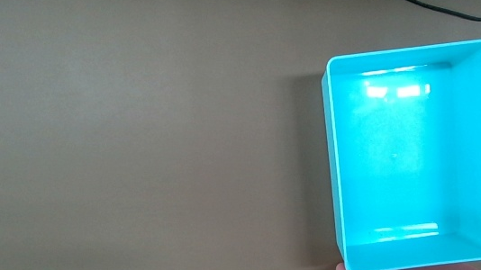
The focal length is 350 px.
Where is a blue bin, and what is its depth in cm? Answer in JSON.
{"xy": [412, 112], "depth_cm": 59.2}
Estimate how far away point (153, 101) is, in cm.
58.5
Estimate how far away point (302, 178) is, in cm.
60.3
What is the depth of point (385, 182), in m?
0.606
